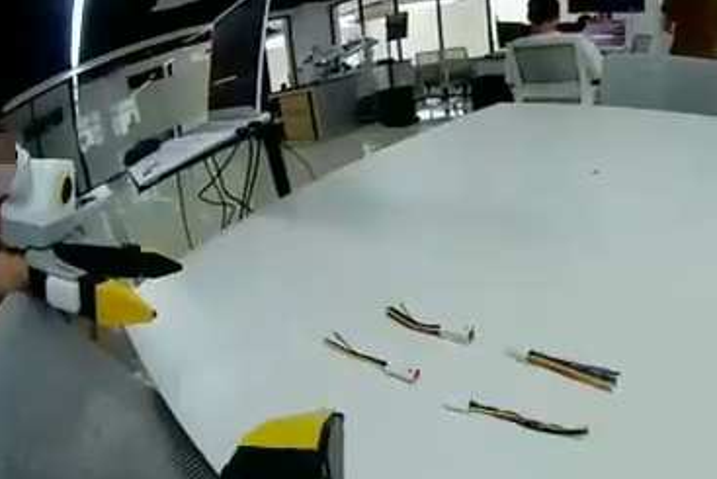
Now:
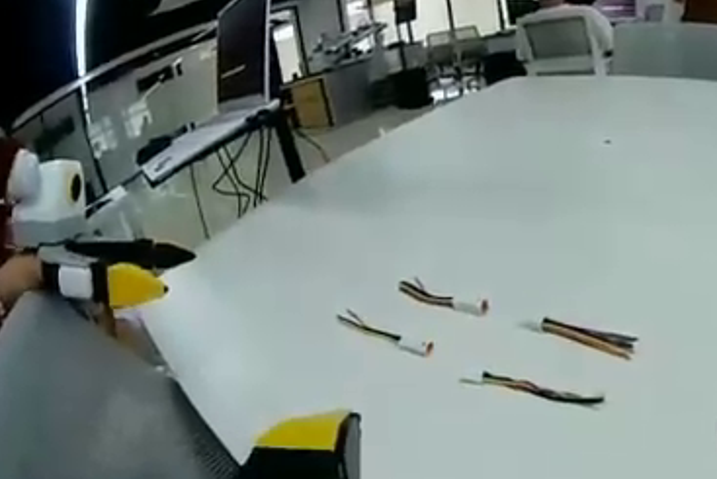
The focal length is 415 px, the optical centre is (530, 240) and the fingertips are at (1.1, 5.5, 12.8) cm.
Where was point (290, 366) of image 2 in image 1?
[274, 384]
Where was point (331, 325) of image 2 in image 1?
[317, 347]
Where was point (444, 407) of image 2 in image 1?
[430, 434]
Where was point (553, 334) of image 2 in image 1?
[537, 366]
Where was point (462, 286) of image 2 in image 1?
[448, 314]
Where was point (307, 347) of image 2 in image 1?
[292, 366]
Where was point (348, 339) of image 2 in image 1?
[334, 361]
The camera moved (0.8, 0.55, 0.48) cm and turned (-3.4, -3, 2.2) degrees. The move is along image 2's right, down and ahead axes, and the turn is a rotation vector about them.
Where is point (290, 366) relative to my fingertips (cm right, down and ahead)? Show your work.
Same point in image 1: (274, 384)
Lens distortion: too large to triangulate
Depth by eye ≈ 27.6 cm
Right of the camera ≈ -19.0 cm
Down from the camera ≈ 9.9 cm
Offset = (right, down, depth) − fingertips = (-19.0, 9.9, 27.6) − (1.1, 5.5, 12.8) = (-20.1, 4.4, 14.8) cm
Is that point where the fingertips would close? no
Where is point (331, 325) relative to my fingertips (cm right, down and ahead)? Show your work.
Same point in image 1: (317, 347)
Lens distortion: too large to triangulate
Depth by eye ≈ 31.6 cm
Right of the camera ≈ -16.9 cm
Down from the camera ≈ 7.2 cm
Offset = (right, down, depth) − fingertips = (-16.9, 7.2, 31.6) − (1.1, 5.5, 12.8) = (-18.0, 1.7, 18.8) cm
Is that point where the fingertips would close? no
